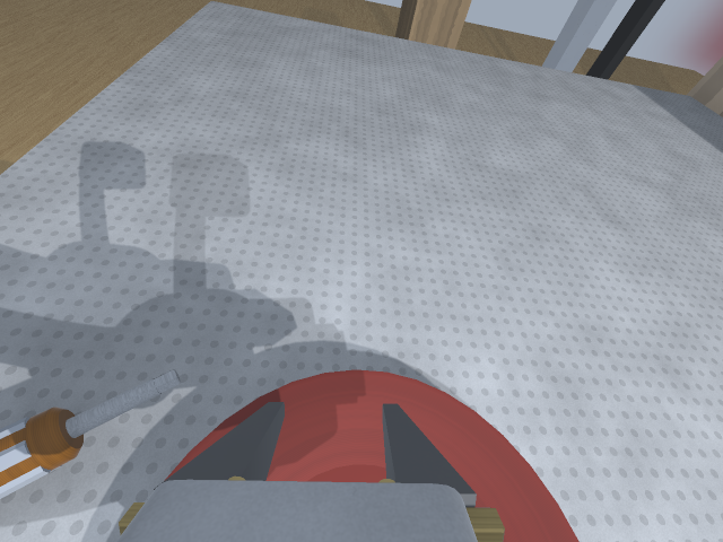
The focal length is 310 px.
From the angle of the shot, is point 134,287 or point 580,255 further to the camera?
point 580,255

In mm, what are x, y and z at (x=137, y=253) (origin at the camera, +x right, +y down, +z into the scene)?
(-166, -13, 225)

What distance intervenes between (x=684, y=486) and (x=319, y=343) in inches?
9.52

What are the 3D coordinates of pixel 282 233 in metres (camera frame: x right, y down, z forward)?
(-0.067, -0.032, 0.261)

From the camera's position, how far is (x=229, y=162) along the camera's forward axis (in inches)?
12.12

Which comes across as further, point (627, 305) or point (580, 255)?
point (580, 255)

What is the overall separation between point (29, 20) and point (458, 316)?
292.9 cm

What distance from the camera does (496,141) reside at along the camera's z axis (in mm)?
431

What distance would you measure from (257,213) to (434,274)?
0.164 metres

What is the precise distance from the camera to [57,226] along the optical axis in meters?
0.228

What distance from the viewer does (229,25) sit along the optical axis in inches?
21.31

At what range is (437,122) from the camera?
43.9 cm

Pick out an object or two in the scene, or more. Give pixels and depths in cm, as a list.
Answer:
- screwdriver [62, 434]: 13.6 cm

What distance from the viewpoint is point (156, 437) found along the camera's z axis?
159mm

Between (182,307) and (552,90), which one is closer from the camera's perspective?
(182,307)

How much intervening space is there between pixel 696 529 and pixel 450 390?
0.498 feet

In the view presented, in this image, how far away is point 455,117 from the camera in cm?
45.8

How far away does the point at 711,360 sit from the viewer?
0.251 meters
